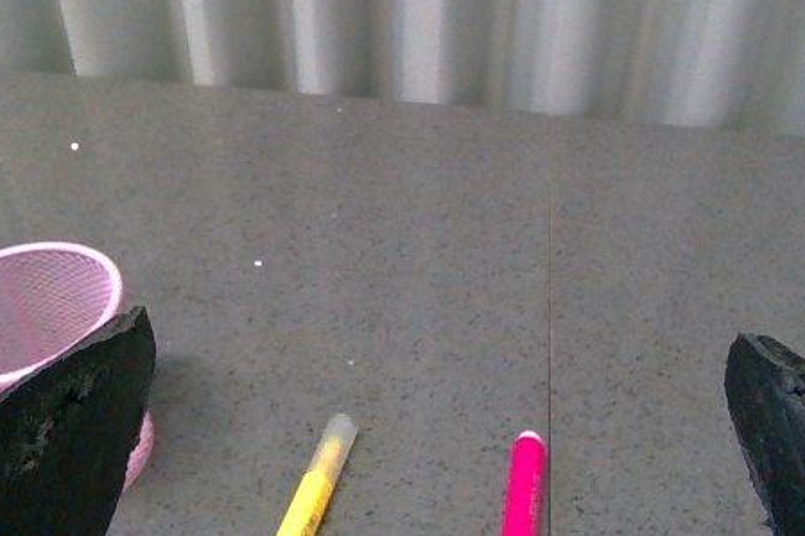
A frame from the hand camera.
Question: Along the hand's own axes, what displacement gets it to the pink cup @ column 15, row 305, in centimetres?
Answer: left 18.5 centimetres, down 15.0 centimetres, forward 19.0 centimetres

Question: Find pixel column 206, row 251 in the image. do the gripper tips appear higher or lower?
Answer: lower

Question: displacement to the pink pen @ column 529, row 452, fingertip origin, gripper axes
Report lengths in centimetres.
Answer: right 6.2 centimetres, down 21.0 centimetres, forward 15.6 centimetres

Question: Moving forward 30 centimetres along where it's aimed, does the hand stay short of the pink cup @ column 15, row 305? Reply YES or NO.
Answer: NO

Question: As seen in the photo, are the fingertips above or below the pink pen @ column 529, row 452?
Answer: above

